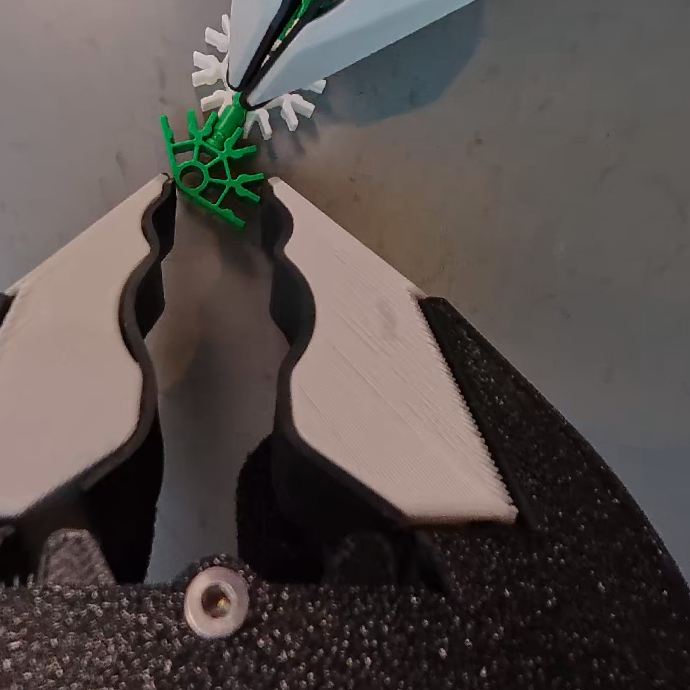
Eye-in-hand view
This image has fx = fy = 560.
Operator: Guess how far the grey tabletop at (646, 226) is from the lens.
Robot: 7 inches from the camera.
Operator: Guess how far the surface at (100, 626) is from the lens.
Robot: 2 inches from the camera.
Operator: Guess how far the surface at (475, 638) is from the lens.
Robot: 2 inches from the camera.
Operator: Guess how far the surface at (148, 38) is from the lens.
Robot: 6 inches from the camera.
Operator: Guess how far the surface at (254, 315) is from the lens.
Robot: 6 inches from the camera.
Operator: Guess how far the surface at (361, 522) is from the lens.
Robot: 3 inches from the camera.
